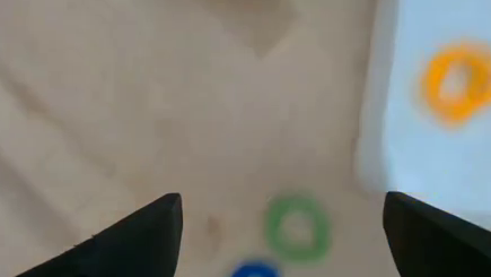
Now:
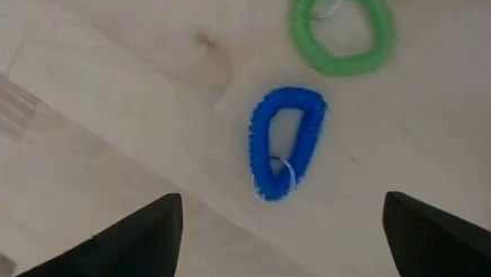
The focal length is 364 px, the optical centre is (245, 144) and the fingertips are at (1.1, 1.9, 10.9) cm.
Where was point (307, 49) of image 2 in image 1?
[272, 240]
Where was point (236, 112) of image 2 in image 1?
[218, 272]
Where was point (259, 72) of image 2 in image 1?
[237, 247]
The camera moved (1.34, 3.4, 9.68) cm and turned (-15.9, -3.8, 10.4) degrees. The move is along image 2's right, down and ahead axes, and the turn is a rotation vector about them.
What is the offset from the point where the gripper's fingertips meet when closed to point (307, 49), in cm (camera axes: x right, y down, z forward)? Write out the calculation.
Same point in image 1: (272, 240)
Lens distortion: small
Corrected for the turn = (272, 240) rotated by (15.9, 3.8, -10.4) degrees = (303, 129)
Disparity in y = 129 − 49 = 80 px
Pixels from centre = 129 − 144 = -15 px
Depth = (focal length × move down − pixels from centre × move ahead) ÷ disparity = (364 × 3.4 − (-15) × 9.68) ÷ 80 = (1237.6 − (-145.2)) ÷ 80 = 1382.8 ÷ 80 = 17.3 cm
Right of the camera = (x − centre x) × depth ÷ focal length = (307 − 245) × 17.3 ÷ 364 = 2.9 cm
Down from the camera = (y − centre y) × depth ÷ focal length = (49 − 144) × 17.3 ÷ 364 = -4.5 cm
Offset = (right, down, depth) − fingertips = (2.9, -4.5, 17.3) − (1.1, 1.9, 10.9) = (1.8, -6.4, 6.4) cm
Between the fingers? no
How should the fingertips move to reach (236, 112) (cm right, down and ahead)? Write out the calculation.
Same point in image 1: (218, 272)
Lens distortion: small
Corrected for the turn = (218, 272) rotated by (15.9, 3.8, -10.4) degrees = (256, 167)
Disparity in y = 167 − 112 = 55 px
Pixels from centre = 167 − 144 = 23 px
Depth = (focal length × move down − pixels from centre × move ahead) ÷ disparity = (364 × 3.4 − 23 × 9.68) ÷ 55 = (1237.6 − 222.64) ÷ 55 = 1014.96 ÷ 55 = 18.5 cm
Right of the camera = (x − centre x) × depth ÷ focal length = (236 − 245) × 18.5 ÷ 364 = -0.5 cm
Down from the camera = (y − centre y) × depth ÷ focal length = (112 − 144) × 18.5 ÷ 364 = -1.6 cm
Offset = (right, down, depth) − fingertips = (-0.5, -1.6, 18.5) − (1.1, 1.9, 10.9) = (-1.6, -3.5, 7.6) cm
Between the fingers? no
